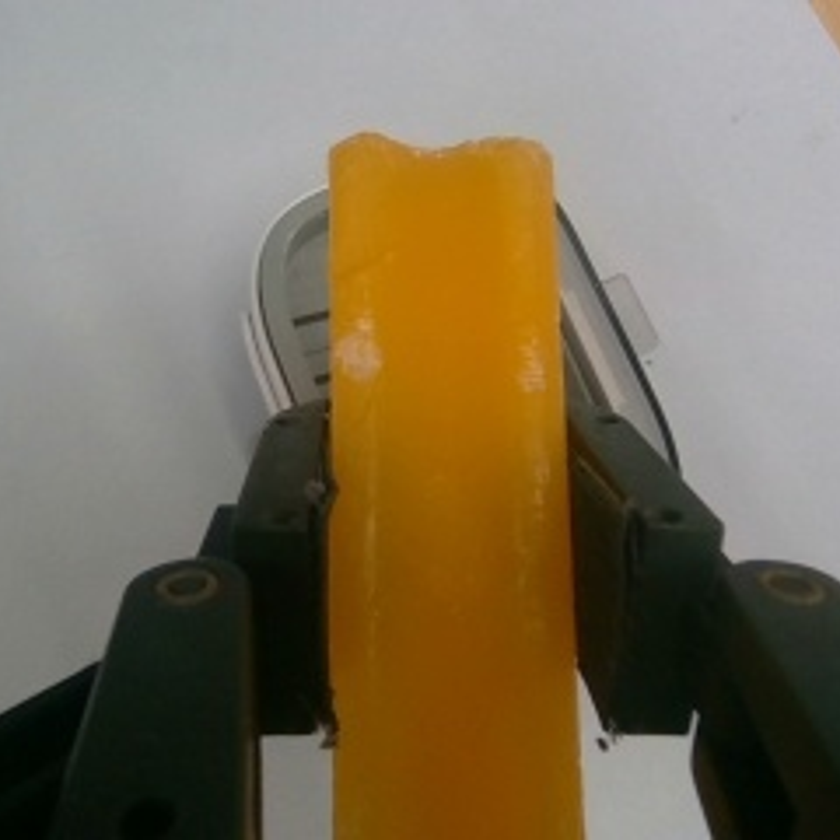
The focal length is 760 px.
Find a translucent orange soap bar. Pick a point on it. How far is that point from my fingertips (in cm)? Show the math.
Where the fingertips would meet: at (437, 463), depth ≈ 11.2 cm
Translucent orange soap bar: at (446, 530), depth ≈ 8.6 cm
Ahead = object depth - fingertip depth = 8.6 - 11.2 = -2.6 cm
Right of the fingertips ≈ -0.1 cm
Down from the fingertips ≈ 0.6 cm
Straight-line distance = √(ahead² + right² + down²) = √((-2.6)² + (-0.1)² + 0.6²) = 2.7 cm
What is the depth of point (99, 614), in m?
0.216
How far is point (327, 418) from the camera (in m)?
0.110
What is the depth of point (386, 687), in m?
0.084
